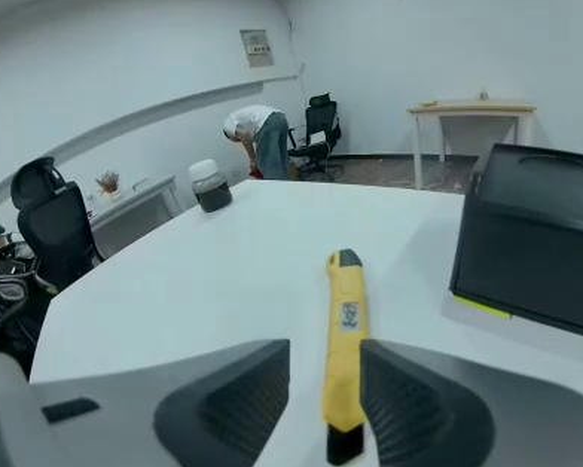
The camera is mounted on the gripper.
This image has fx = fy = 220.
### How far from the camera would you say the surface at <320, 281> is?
21.9 cm

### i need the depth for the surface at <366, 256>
22.6 cm

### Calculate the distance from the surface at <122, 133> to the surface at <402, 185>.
296.0 cm

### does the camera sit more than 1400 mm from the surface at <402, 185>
Yes

